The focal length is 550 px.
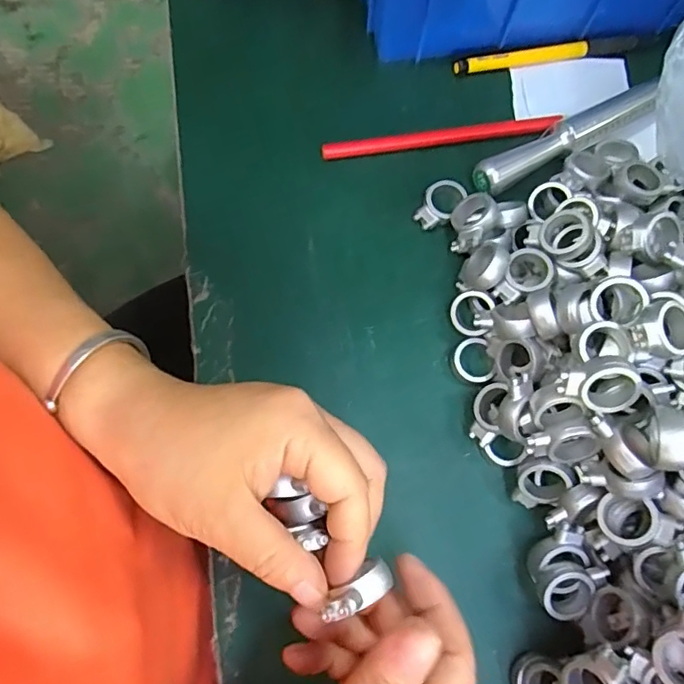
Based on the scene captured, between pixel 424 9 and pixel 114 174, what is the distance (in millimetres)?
1026

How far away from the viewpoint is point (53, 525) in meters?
0.187

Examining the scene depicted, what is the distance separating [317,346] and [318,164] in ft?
0.384

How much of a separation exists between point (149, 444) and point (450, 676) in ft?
0.449

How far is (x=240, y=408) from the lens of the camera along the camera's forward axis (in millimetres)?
205

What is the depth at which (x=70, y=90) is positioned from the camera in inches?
47.60

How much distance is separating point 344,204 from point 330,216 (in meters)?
0.012

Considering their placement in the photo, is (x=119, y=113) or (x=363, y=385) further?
(x=119, y=113)

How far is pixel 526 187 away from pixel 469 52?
0.330ft

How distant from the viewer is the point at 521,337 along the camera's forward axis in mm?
282

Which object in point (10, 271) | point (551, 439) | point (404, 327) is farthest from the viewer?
point (404, 327)

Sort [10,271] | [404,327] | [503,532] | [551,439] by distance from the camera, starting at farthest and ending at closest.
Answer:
[404,327]
[503,532]
[551,439]
[10,271]

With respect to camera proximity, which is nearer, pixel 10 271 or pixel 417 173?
pixel 10 271

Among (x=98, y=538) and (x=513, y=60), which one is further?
(x=513, y=60)

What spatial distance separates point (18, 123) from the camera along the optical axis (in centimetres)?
115.7

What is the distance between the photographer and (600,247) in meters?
0.290

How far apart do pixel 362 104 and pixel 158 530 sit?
0.282 metres

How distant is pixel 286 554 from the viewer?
0.205m

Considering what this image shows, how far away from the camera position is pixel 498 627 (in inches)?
11.00

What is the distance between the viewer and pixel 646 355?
252mm

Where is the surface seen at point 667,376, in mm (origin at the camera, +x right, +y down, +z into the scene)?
(152, 16, 257)

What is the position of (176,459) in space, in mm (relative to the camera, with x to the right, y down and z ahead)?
(-60, 42, 198)

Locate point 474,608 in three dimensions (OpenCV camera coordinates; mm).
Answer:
(68, 136, 282)
